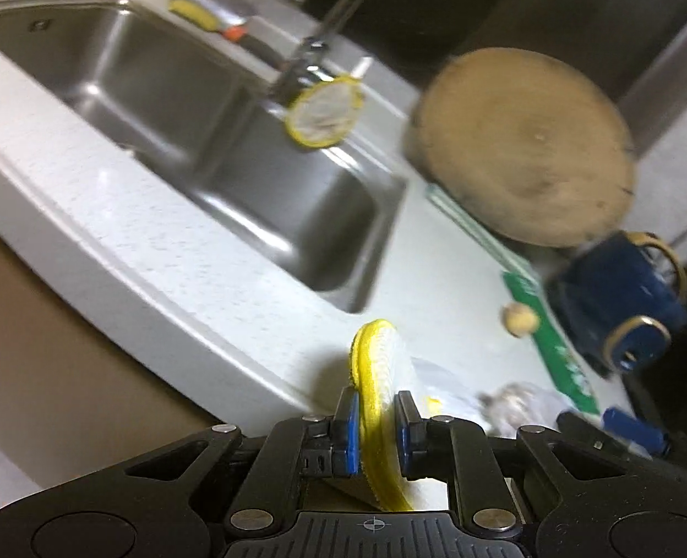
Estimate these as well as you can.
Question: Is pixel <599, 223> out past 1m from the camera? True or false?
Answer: false

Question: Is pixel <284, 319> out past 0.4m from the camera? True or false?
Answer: false

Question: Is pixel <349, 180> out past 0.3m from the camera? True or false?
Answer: true

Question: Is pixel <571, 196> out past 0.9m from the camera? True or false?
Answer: false

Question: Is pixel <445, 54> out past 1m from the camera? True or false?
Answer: false

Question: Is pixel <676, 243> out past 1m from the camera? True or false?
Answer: false

